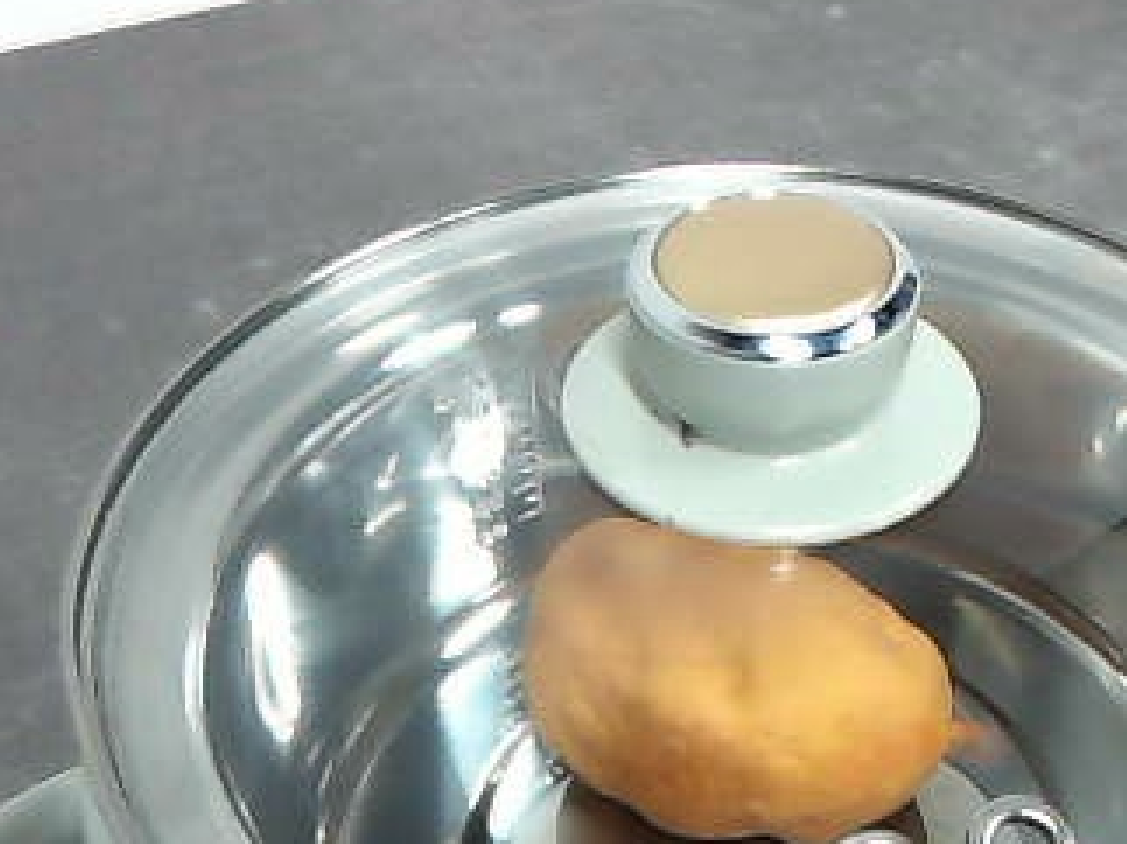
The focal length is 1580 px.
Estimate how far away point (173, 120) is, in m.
0.65
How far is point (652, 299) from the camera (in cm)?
24.5
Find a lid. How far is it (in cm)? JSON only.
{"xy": [750, 453], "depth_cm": 25.1}
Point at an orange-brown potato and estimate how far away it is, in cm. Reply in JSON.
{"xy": [726, 688], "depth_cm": 31.3}
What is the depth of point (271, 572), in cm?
31.0
